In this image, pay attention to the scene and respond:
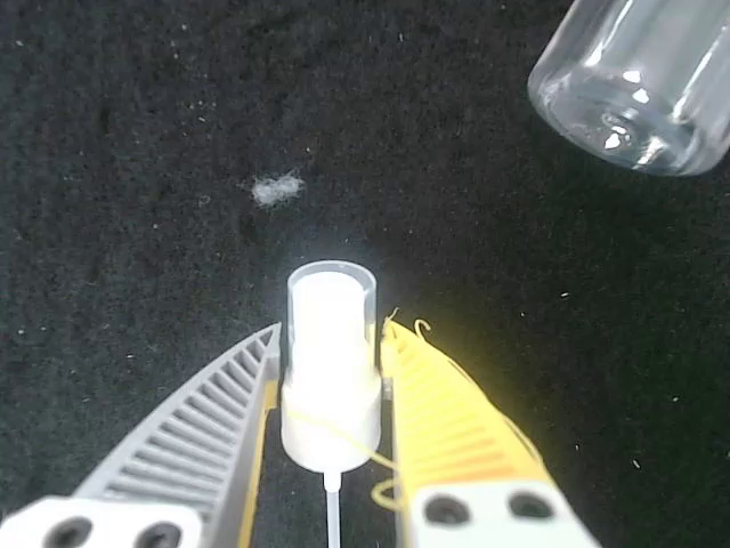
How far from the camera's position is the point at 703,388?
146 millimetres

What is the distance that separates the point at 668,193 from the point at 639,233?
0.52 inches

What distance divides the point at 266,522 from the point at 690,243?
0.141m

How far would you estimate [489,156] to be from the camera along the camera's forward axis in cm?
13.9

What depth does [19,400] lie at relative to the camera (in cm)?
14.2

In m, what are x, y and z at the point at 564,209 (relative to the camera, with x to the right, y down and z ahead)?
(0.058, -0.015, 0.141)

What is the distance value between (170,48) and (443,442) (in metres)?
0.115

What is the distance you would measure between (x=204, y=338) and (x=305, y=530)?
0.202 ft

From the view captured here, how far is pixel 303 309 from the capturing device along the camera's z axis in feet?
0.366

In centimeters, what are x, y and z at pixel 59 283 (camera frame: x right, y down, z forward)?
(-7.7, 0.5, 13.9)

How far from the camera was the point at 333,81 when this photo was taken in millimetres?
136

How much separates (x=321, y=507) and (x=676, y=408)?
4.09 inches

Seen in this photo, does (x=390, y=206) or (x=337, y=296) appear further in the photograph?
(x=390, y=206)

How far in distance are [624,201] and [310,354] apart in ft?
0.311

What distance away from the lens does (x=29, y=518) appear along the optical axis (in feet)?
0.228

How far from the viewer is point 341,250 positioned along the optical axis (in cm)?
14.0

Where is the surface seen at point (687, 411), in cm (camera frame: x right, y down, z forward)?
(9.5, 4.1, 14.7)

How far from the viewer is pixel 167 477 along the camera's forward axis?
8.2 centimetres

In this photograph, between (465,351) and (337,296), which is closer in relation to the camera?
(337,296)

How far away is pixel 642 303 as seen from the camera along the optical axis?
0.472 feet

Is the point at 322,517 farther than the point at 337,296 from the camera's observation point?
Yes
